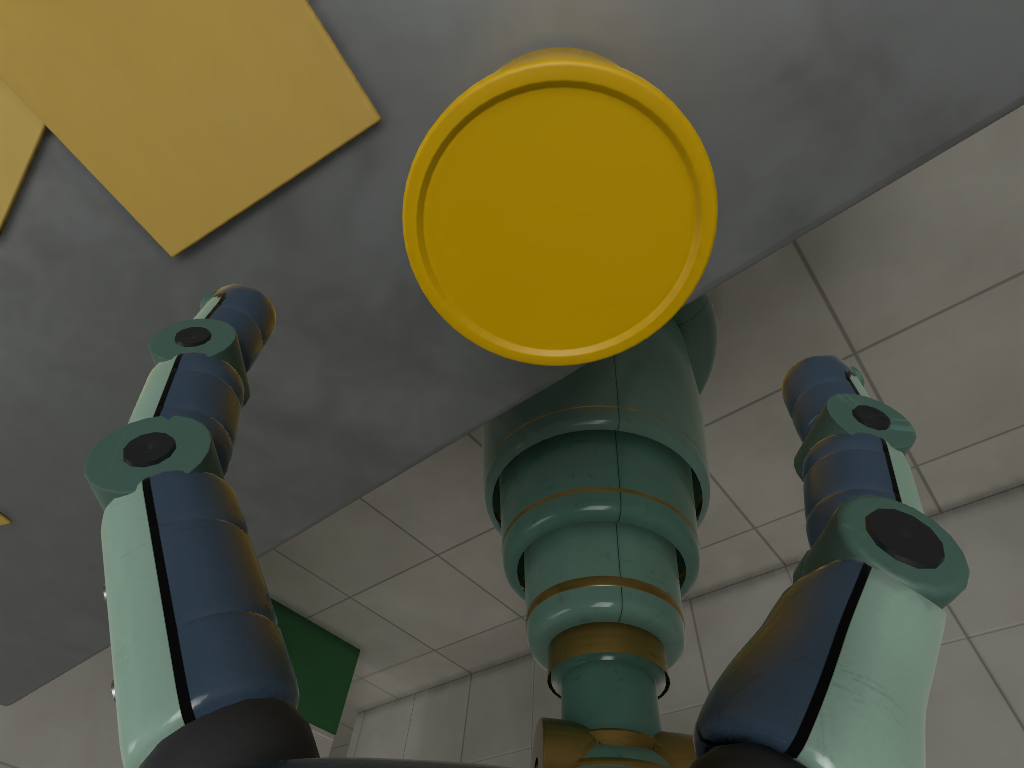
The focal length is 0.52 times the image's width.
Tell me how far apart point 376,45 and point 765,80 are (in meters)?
0.16

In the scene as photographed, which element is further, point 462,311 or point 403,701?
point 403,701

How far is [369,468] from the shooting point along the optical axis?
387 mm

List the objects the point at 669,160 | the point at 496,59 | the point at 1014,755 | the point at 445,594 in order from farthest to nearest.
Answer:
the point at 445,594 > the point at 1014,755 > the point at 496,59 > the point at 669,160

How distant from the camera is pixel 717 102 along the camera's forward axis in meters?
0.24

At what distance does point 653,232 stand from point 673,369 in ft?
1.97

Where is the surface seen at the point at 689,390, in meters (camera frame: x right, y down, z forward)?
(0.245, 0.009, 0.760)

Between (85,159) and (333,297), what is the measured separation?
0.419ft

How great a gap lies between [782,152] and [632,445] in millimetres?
441

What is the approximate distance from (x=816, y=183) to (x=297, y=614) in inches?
80.68

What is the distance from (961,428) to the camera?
122.8cm

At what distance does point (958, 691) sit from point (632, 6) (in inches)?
59.16

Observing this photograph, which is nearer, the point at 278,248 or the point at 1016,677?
the point at 278,248

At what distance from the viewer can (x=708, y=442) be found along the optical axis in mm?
1301

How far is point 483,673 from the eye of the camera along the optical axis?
2.02 meters

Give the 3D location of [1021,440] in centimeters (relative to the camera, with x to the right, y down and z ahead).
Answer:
(114.5, 12.7, 123.7)

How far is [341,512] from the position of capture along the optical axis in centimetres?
154.6

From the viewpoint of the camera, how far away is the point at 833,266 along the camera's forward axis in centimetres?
102.3

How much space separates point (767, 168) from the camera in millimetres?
251

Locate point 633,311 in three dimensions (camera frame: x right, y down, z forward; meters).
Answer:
(0.044, -0.026, 0.200)

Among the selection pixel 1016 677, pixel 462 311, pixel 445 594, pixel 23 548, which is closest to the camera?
pixel 462 311

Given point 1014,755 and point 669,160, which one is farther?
point 1014,755

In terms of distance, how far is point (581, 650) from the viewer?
20.58 inches
